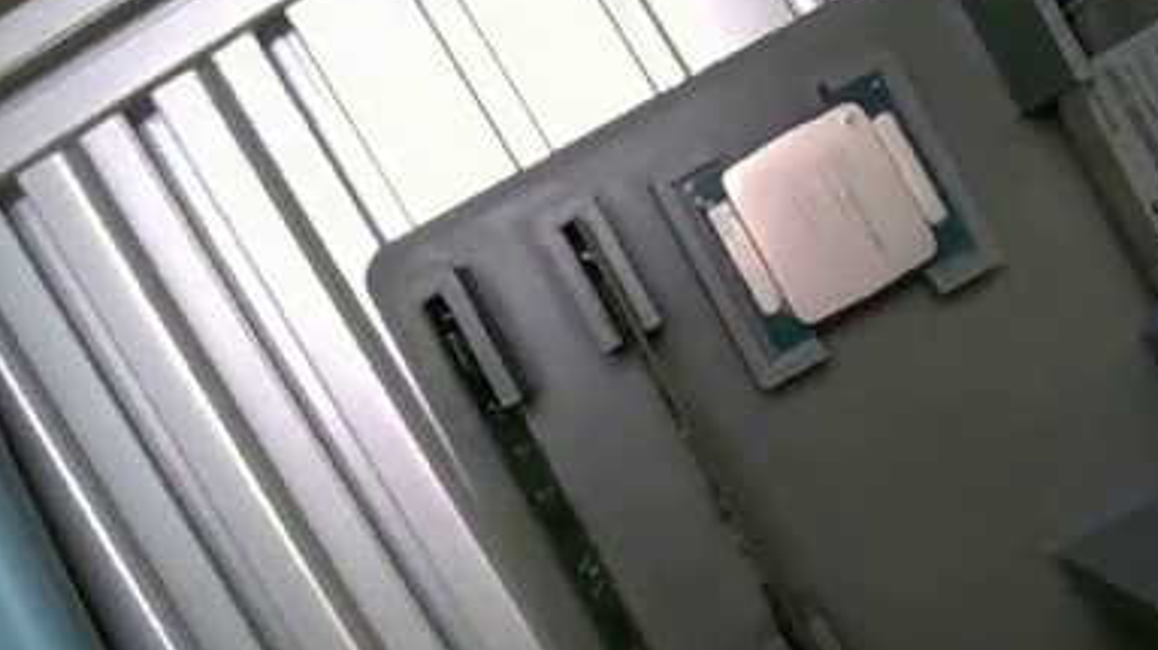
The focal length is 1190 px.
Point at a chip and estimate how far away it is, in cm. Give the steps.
Pixel: (835, 213)
Endpoints: (793, 127), (883, 289)
Size in the image = √((883 - 793)² + (289 - 127)²) = 185 px
Physical size ≈ 4.3 cm
Depth = focal length · physical size / size in the image = 1190 · 4.3 / 185 = 27.7 cm
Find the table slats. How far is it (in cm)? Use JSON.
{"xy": [355, 107], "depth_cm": 30.1}
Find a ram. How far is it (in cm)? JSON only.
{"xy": [566, 527], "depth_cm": 27.9}
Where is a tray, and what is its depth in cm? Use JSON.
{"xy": [956, 470], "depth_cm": 29.0}
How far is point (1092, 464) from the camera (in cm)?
28.9
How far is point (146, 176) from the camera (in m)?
0.303
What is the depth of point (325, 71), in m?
0.301
